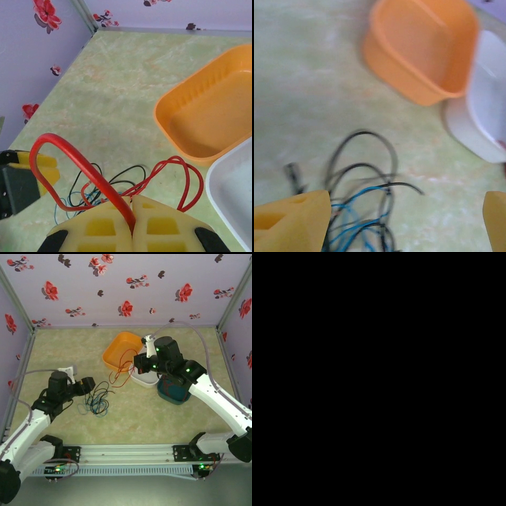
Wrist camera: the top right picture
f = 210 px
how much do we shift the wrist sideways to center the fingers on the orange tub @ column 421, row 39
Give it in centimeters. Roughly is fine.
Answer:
Right 2 cm.
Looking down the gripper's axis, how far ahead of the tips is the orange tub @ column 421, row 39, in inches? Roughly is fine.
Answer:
13 in.
